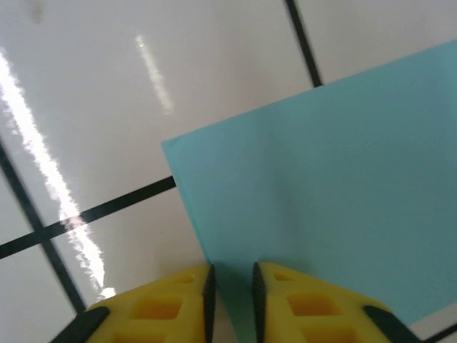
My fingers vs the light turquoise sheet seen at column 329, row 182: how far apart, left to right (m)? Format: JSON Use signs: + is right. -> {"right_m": 0.034}
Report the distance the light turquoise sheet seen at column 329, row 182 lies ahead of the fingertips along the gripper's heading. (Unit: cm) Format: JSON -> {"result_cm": 2.0}
